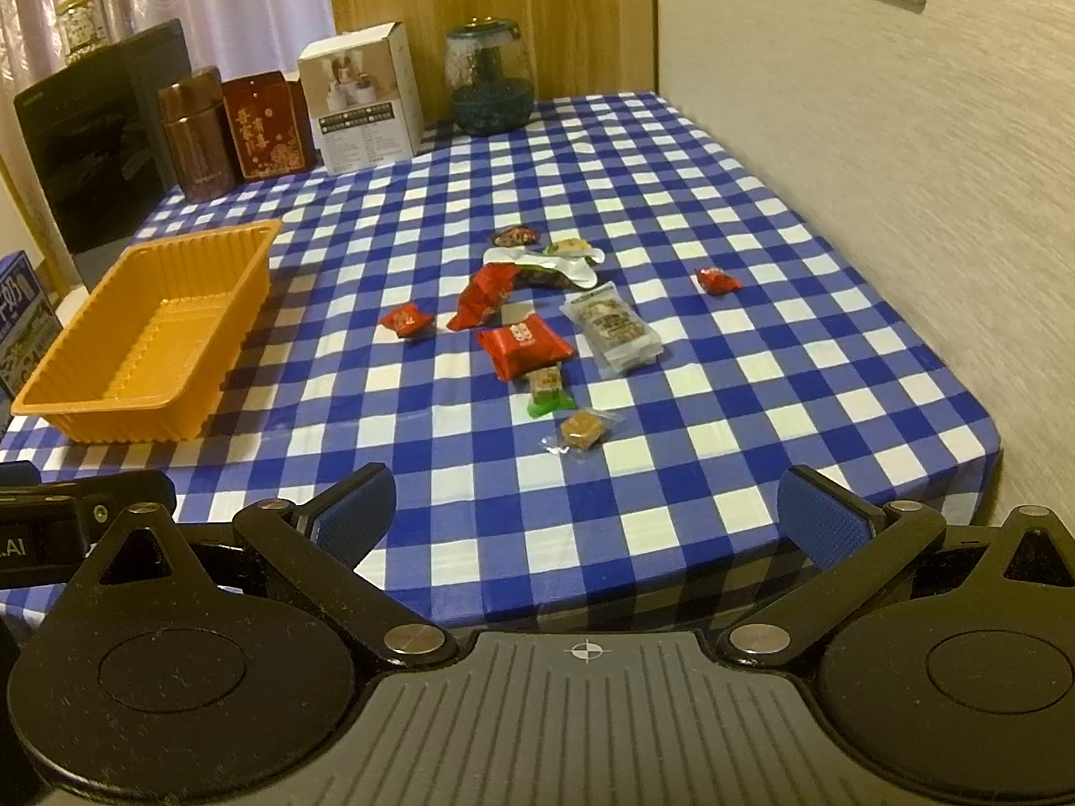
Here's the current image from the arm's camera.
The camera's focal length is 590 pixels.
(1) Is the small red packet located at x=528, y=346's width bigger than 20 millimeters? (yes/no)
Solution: Yes
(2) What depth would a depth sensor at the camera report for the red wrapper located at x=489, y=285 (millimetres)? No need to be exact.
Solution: 450 millimeters
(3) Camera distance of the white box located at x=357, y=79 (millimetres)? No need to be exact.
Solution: 703 millimeters
